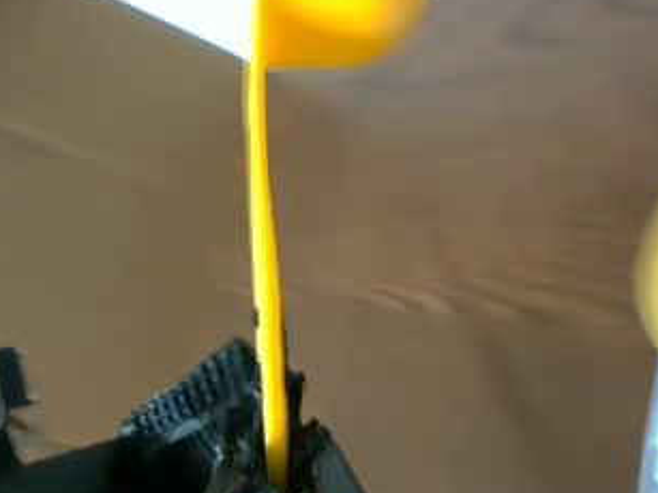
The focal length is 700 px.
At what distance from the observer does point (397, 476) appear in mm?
565

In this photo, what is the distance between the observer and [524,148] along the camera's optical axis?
0.56m

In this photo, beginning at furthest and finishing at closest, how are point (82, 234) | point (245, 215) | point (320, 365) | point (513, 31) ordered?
point (245, 215) → point (82, 234) → point (320, 365) → point (513, 31)

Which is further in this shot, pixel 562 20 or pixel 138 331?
pixel 138 331

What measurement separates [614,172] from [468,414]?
19.8 cm

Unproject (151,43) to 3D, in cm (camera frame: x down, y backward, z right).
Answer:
(-28.8, -96.9, -25.4)

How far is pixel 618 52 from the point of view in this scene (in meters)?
0.51

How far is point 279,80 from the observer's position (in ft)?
3.32

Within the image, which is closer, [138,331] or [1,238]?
[1,238]

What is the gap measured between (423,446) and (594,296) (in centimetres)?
17.8

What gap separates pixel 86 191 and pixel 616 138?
668 millimetres

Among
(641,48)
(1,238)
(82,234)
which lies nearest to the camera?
(641,48)

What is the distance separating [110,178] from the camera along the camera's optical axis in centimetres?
92.9

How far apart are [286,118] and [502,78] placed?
409 mm

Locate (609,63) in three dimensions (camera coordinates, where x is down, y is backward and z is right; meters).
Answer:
(-0.131, -0.517, 0.199)

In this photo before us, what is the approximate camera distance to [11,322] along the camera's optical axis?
85.4cm

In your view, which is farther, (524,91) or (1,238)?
(1,238)

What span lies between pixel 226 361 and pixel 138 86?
847 mm

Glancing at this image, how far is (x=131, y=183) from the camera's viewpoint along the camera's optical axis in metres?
0.94

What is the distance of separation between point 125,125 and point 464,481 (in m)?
0.67

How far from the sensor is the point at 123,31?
0.95m

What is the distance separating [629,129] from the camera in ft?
1.59

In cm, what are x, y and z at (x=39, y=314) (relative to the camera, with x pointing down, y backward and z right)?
(8.8, -87.3, -37.7)
